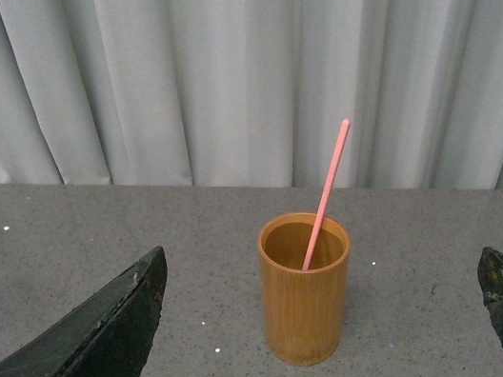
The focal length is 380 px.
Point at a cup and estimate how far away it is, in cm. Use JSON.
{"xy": [301, 300], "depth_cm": 32.3}
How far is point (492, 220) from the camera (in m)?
0.573
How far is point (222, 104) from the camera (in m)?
0.592
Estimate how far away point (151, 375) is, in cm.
36.3
